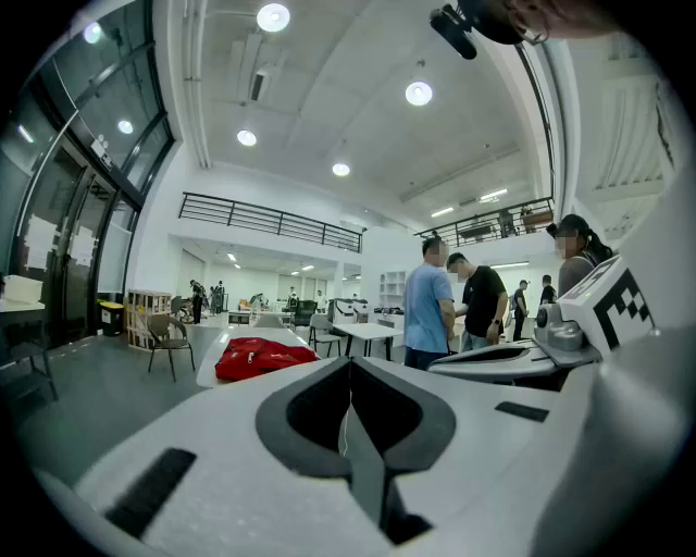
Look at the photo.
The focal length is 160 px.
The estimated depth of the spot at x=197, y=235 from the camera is 3.457 meters.
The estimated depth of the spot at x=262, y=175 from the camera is 4.701 meters.
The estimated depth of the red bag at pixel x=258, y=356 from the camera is 0.605 meters.
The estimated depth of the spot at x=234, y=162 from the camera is 4.033 meters.
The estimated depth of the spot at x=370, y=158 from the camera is 5.156 meters.
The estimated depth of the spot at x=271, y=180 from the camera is 4.864 meters.
